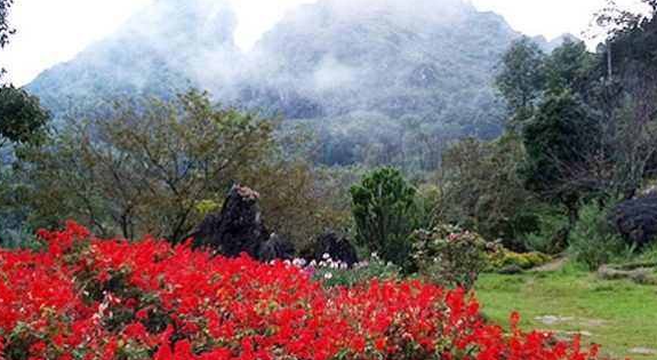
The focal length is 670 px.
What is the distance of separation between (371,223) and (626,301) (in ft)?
13.8

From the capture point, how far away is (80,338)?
2.75m

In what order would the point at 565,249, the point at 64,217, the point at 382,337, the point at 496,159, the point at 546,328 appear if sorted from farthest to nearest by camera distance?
the point at 496,159, the point at 565,249, the point at 64,217, the point at 546,328, the point at 382,337

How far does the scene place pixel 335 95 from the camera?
68.2 m

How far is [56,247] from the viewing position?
393 cm

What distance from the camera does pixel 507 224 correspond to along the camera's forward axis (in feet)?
62.5

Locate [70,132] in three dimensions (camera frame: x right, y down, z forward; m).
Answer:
(-4.69, -0.87, 12.11)

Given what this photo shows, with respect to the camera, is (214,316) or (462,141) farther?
(462,141)

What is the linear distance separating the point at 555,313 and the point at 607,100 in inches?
545

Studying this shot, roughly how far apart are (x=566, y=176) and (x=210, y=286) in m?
16.1

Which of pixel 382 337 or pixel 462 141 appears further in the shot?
pixel 462 141

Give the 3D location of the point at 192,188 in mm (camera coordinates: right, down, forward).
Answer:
(-2426, 143, 11881)

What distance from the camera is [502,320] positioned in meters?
7.88

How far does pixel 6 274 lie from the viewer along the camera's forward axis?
369cm

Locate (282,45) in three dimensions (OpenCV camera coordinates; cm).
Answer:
(-533, -1574, 7788)

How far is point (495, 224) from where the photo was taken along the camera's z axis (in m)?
18.9

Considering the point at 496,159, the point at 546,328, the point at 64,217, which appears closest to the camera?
the point at 546,328

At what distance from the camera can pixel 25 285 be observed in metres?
3.50

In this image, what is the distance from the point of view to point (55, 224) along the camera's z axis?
12.3 m

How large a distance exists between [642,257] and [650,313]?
18.1 ft

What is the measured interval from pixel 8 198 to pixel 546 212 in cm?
1476

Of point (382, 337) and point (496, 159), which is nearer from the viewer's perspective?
point (382, 337)

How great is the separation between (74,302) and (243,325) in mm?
818
